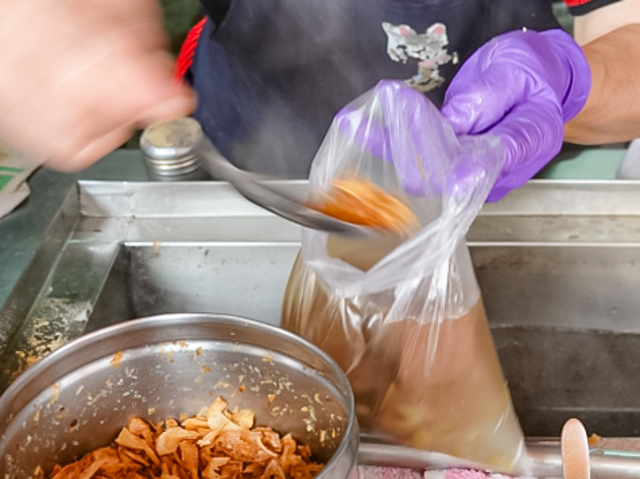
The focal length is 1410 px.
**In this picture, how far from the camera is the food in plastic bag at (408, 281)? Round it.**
97 cm

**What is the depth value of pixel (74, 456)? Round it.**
93 cm

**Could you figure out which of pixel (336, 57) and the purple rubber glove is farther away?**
Pixel (336, 57)

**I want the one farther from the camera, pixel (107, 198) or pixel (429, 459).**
Pixel (107, 198)

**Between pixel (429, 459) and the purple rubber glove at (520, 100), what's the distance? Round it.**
27 cm

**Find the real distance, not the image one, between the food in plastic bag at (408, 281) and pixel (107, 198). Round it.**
45 cm

